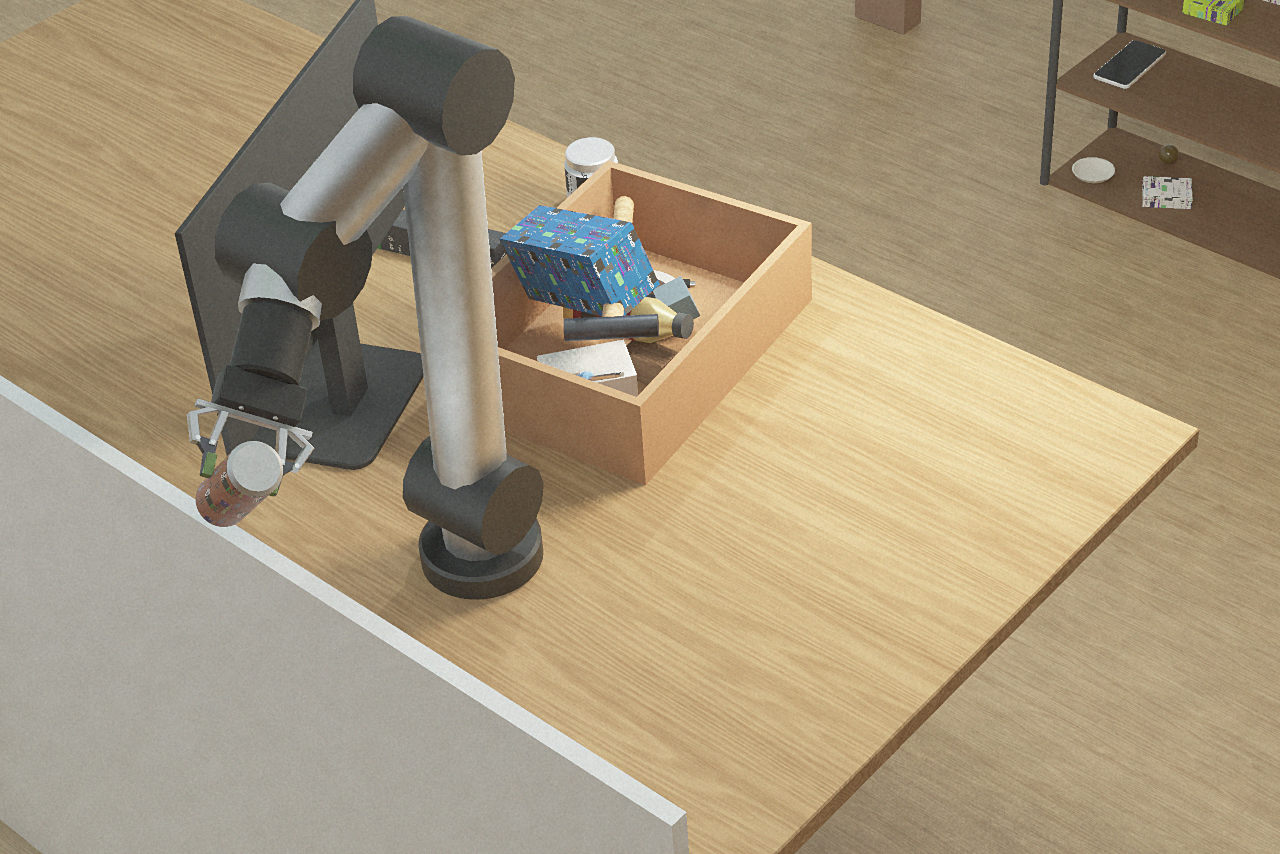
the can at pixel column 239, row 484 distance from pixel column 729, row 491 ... 2.3 ft
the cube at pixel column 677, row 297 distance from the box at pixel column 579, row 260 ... 0.6 ft
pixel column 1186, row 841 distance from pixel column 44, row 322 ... 5.8 ft
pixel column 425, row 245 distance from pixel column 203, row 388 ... 2.2 ft
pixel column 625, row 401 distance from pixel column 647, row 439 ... 0.2 ft
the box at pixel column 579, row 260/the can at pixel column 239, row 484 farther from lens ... The box
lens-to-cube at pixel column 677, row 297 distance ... 9.0 ft
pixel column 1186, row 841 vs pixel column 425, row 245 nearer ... Pixel column 425, row 245
